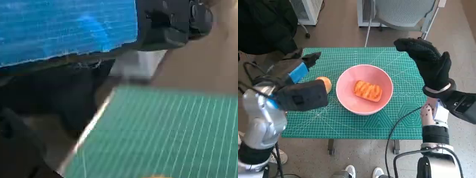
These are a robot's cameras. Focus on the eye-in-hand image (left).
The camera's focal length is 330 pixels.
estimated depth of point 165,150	39.0 cm
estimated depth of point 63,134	143.9 cm
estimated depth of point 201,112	43.9 cm
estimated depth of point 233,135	39.4 cm
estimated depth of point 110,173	37.1 cm
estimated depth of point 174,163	37.1 cm
